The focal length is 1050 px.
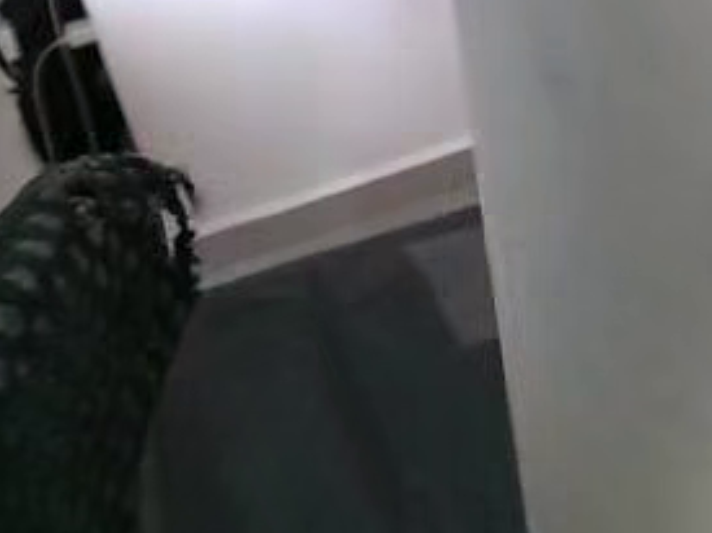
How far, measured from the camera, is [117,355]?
8.3 cm

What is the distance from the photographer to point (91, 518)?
0.08m

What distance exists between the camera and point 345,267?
1.179 feet

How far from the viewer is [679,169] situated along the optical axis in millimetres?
82

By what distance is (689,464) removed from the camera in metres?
0.10

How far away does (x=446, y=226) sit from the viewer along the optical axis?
36.4 centimetres

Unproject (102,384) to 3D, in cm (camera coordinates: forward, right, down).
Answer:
(7.9, -1.9, 0.9)

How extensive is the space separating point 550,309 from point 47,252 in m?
0.04

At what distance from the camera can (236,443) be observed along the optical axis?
1.002 ft

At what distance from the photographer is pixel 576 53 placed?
78mm

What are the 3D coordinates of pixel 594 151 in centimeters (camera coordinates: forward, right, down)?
(8.2, 1.9, -0.9)

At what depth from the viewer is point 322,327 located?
1.110 feet

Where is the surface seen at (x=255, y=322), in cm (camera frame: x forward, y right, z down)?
(34.6, -3.2, 1.8)
